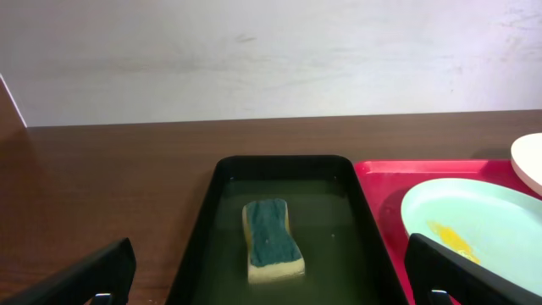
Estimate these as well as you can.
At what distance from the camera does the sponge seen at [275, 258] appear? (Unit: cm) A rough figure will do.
26 cm
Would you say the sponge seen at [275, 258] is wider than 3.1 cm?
yes
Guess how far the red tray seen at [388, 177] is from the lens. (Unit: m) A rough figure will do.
0.41 m
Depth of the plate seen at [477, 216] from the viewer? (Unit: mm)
332 mm
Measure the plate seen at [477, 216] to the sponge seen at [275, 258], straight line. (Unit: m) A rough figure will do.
0.26 m
